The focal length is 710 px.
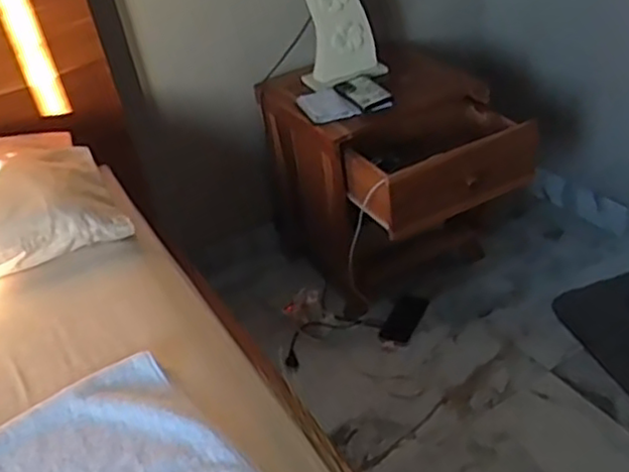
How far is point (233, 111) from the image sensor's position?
5.988 ft

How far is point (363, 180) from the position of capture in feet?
4.792

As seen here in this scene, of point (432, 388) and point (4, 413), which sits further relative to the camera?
point (432, 388)

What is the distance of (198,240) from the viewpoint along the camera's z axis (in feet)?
6.372

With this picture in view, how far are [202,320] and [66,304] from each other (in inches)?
8.51

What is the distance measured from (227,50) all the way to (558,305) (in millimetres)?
1030

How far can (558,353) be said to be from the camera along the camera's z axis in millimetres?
1543

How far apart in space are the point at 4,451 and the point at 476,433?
3.027ft

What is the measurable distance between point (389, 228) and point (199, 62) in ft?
2.216

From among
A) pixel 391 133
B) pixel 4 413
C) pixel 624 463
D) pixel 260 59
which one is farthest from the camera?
pixel 260 59

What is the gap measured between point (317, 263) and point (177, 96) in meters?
0.565

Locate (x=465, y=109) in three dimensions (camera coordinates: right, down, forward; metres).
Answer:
(0.357, -0.299, 1.649)

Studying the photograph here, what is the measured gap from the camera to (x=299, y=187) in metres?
1.721

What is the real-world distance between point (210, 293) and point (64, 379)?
45.4 cm

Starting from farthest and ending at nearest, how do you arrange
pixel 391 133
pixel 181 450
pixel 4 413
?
pixel 391 133 > pixel 4 413 > pixel 181 450

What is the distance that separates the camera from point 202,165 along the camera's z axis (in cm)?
187.9

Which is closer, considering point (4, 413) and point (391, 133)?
point (4, 413)

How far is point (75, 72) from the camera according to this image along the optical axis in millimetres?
1497

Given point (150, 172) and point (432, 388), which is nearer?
point (432, 388)

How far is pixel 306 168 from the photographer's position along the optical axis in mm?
1632

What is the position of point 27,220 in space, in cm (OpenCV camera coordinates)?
(-46.6, -2.6, 117.0)

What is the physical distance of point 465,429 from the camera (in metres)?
1.460

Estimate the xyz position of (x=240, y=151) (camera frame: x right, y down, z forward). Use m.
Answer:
(-0.194, -0.223, 1.873)
